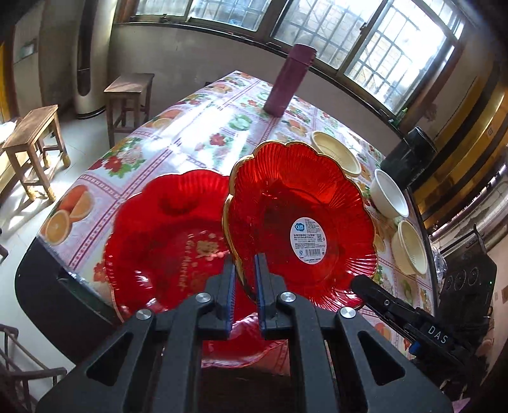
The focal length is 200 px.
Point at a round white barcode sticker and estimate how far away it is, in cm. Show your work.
Location: (310, 240)
Endpoints: (301, 217), (314, 264)
Apparent span = sqrt((314 - 301)**2 + (264 - 217)**2) = 49 px
Real span ~ 4.4 cm
Distance from the camera = focal length * real span / apparent span = 200 * 4.4 / 49 = 18.0 cm
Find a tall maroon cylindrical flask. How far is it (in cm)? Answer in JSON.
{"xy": [287, 79], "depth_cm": 40.7}
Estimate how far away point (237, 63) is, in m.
1.100
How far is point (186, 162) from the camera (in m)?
0.280
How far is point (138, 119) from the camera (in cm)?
103.8
